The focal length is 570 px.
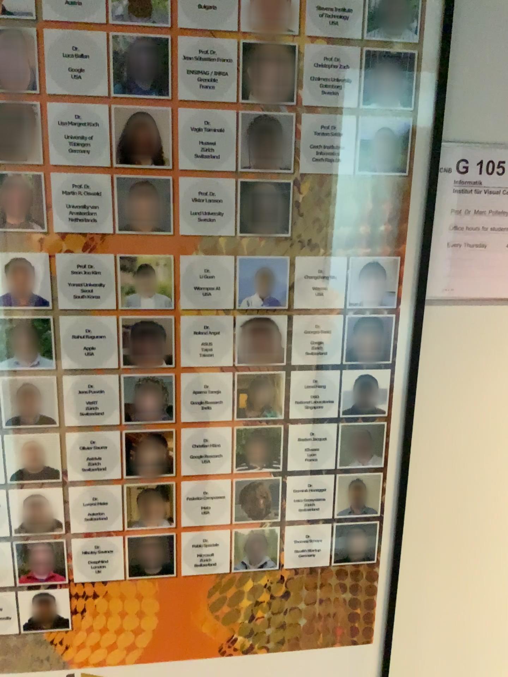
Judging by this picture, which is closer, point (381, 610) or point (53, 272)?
point (53, 272)

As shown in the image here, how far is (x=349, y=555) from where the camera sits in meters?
0.87

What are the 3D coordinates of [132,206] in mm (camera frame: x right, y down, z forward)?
(-151, -156, 708)

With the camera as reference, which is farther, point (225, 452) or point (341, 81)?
point (225, 452)

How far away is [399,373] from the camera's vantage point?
810 millimetres

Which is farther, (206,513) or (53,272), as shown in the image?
(206,513)

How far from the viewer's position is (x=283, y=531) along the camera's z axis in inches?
33.2

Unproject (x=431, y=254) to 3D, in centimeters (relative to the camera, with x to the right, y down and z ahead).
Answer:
(25, -11, 79)

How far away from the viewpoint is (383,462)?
84 cm

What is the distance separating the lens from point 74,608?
2.70 ft

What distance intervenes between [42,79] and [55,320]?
29cm

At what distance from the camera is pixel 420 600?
94 centimetres

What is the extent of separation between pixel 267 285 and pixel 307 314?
2.7 inches

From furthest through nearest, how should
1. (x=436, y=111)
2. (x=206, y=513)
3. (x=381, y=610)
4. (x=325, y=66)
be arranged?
(x=381, y=610) → (x=206, y=513) → (x=436, y=111) → (x=325, y=66)

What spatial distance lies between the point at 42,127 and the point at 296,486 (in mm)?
586

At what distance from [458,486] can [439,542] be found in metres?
0.10

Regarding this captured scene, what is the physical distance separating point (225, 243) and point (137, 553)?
18.2 inches

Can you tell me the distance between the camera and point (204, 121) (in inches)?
27.3

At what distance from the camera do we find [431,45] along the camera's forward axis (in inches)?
28.0

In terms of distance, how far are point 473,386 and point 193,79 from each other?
1.93 feet

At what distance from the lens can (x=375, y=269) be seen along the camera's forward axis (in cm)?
77

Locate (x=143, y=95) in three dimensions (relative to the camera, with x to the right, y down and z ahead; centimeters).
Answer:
(-13, -28, 68)

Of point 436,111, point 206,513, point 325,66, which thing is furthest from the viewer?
point 206,513
